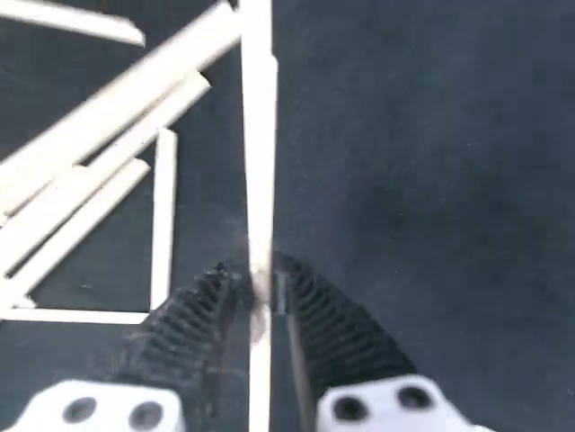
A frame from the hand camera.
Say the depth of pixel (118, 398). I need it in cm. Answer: Around 7.5 centimetres
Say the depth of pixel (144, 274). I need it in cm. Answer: Around 21.2 centimetres
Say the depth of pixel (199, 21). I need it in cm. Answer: Around 18.8 centimetres
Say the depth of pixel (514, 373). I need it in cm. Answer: Around 25.7 centimetres
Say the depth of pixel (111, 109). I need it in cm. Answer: Around 19.0 centimetres
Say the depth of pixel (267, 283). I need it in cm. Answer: Around 13.1 centimetres
